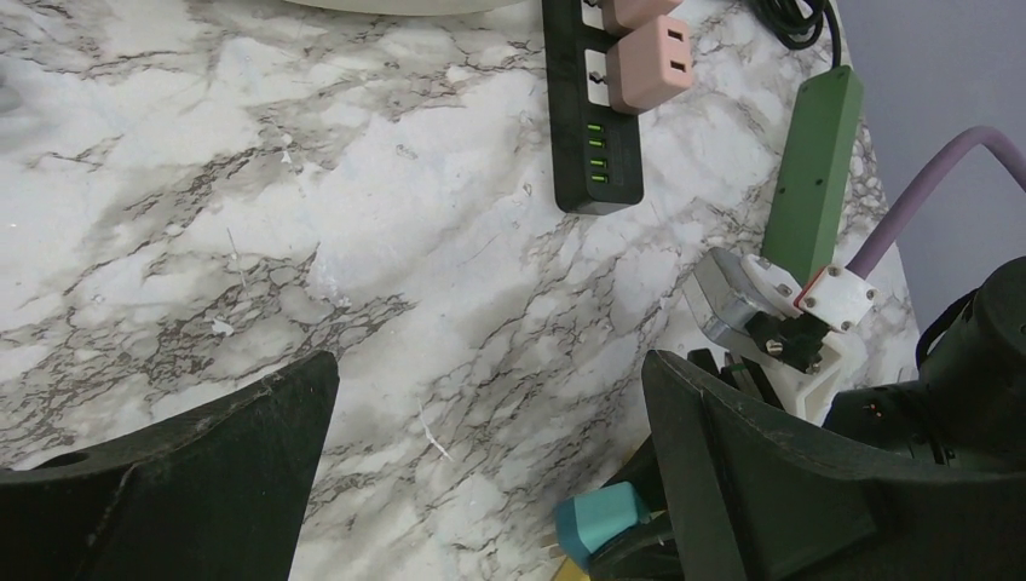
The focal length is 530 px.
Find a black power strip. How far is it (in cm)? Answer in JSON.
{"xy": [597, 139], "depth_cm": 32.1}
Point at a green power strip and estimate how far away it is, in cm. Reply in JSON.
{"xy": [800, 242], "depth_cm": 42.1}
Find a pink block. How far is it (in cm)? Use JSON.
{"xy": [650, 63], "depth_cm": 29.4}
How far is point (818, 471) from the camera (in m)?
0.067
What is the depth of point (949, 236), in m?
0.570
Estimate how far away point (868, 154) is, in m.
0.561
